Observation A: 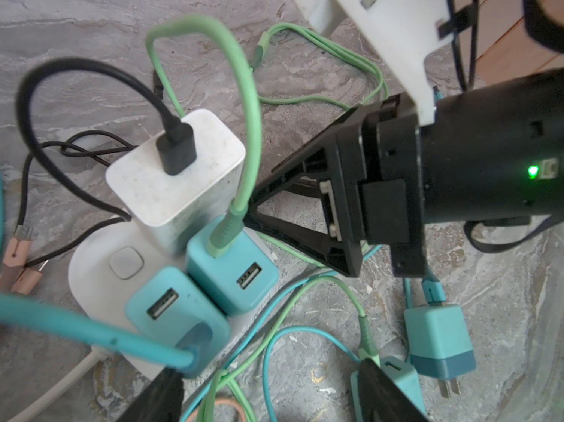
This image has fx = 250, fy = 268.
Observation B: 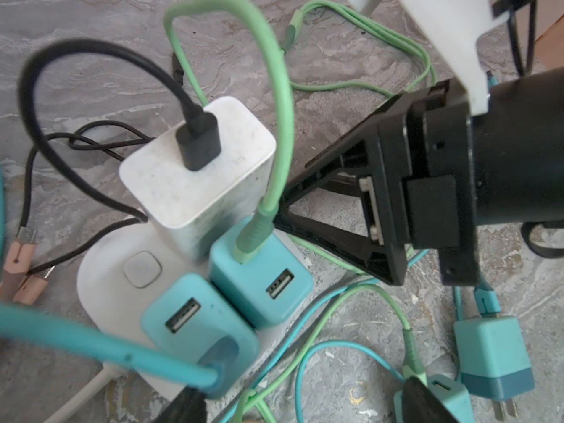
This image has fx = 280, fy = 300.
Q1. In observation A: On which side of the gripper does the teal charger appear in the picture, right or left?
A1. Left.

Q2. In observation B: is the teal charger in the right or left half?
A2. Left.

